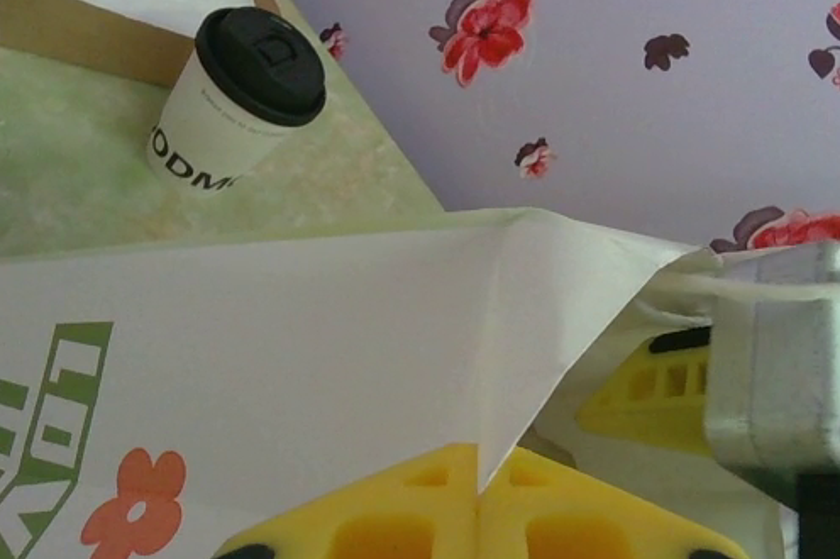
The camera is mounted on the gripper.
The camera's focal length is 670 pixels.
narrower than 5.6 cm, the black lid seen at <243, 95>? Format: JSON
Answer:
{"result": false}
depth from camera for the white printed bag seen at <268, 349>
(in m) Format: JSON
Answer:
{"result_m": 0.152}
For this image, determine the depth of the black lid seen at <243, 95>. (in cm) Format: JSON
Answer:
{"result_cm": 39.2}
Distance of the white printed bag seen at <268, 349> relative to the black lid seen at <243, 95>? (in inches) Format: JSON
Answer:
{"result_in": 10.9}
